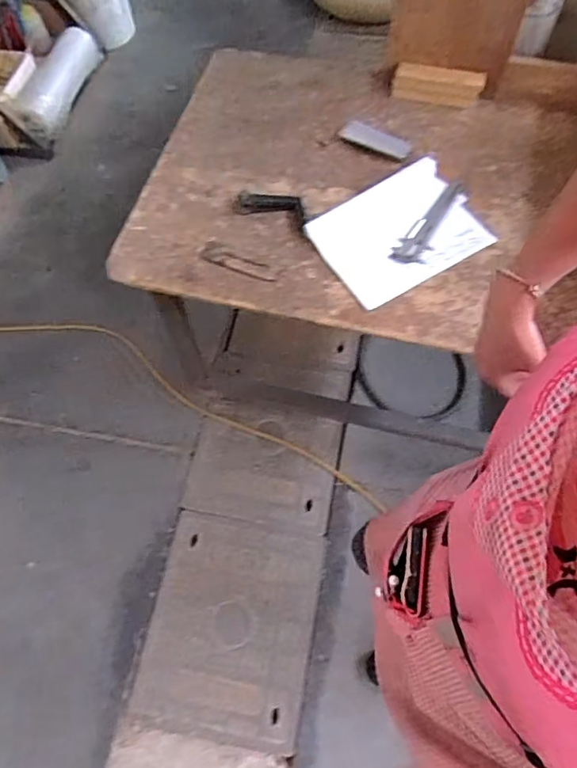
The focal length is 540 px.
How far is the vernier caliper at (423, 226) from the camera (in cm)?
106.1
